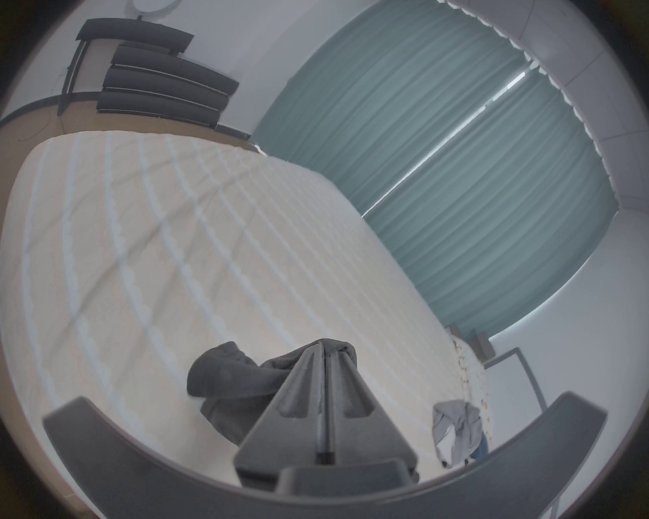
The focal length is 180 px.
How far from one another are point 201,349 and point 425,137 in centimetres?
169.2

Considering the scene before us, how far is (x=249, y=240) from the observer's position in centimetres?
33.1

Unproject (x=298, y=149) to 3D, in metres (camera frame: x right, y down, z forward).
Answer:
(-0.251, -1.096, 1.572)

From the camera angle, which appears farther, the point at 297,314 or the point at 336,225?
the point at 336,225

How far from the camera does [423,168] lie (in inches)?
45.98

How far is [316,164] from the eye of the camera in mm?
1538

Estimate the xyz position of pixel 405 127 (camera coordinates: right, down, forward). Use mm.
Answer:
(654, -1061, 1126)

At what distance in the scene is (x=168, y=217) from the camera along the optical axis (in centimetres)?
22.3

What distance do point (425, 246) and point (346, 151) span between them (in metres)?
1.062

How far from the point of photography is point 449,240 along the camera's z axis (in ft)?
4.015

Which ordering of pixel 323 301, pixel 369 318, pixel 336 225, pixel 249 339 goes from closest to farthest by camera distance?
1. pixel 249 339
2. pixel 323 301
3. pixel 369 318
4. pixel 336 225

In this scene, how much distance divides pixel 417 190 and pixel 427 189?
77mm

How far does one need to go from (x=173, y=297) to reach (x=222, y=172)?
13.65 inches

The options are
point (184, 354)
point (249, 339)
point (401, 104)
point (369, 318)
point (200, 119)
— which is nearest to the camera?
point (184, 354)

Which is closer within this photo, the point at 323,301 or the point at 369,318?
the point at 323,301

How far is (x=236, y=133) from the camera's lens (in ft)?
5.535

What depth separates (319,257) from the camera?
0.477 meters

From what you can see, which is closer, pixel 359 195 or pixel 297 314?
pixel 297 314

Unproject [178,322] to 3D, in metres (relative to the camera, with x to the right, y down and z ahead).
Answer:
(-0.175, 0.076, 0.166)

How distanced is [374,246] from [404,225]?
0.587 m

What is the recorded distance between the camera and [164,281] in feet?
0.579

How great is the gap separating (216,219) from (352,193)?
4.451 ft

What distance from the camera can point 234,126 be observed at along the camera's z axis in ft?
5.098
